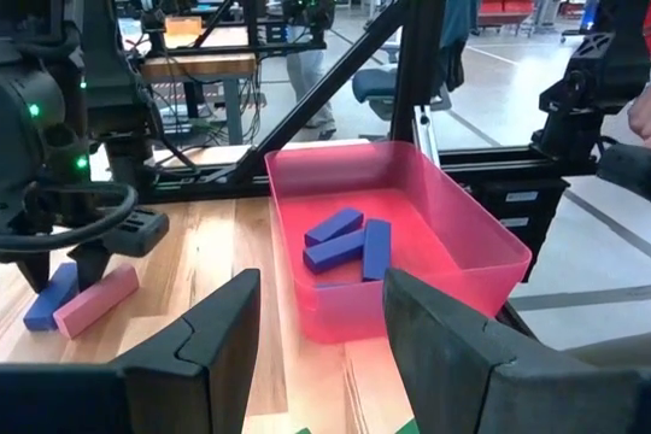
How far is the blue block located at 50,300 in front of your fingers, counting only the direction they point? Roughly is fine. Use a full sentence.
The axial distance from the jaws to the blue block located at 50,300 is 8 in.
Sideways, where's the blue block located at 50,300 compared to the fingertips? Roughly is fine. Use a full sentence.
The lateral move that lines the hand up with the blue block located at 50,300 is 9 in left.
